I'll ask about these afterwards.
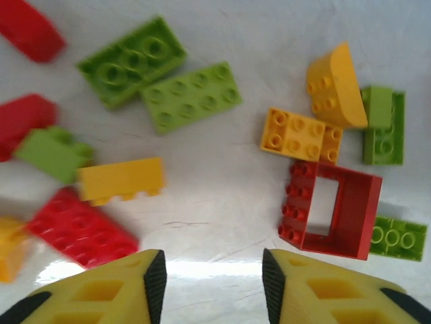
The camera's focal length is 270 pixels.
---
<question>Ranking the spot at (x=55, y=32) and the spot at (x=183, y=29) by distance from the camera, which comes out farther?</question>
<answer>spot at (x=183, y=29)</answer>
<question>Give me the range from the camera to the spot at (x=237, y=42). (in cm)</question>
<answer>20.4</answer>
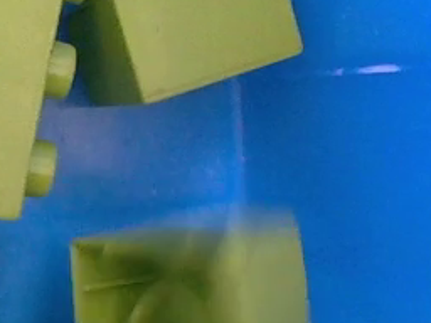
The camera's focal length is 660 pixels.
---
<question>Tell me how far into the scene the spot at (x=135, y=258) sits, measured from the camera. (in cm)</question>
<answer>13.0</answer>
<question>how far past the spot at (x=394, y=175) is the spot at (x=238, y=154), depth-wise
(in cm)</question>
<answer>4.2</answer>
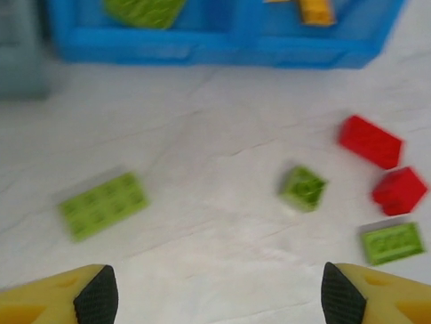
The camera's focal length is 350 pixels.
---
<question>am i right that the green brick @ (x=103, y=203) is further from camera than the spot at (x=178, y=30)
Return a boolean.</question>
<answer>false</answer>
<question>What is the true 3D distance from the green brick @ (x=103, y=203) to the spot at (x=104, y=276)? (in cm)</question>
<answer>19.6</answer>
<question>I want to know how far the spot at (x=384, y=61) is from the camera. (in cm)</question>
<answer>42.5</answer>
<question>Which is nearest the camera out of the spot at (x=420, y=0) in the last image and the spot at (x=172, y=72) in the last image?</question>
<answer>spot at (x=172, y=72) in the last image</answer>
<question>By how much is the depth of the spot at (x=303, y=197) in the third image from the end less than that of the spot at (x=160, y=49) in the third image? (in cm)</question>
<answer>10.1</answer>
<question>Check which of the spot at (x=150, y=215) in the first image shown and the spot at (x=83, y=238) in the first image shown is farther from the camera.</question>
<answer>spot at (x=150, y=215) in the first image shown</answer>
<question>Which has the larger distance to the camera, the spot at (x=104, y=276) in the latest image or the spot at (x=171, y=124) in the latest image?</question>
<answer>spot at (x=171, y=124) in the latest image</answer>
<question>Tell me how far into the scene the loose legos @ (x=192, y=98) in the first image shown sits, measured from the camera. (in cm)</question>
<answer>17.8</answer>
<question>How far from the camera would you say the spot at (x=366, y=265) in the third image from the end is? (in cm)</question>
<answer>23.3</answer>
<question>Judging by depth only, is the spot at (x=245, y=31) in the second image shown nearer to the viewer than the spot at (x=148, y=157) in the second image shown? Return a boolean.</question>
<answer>true</answer>
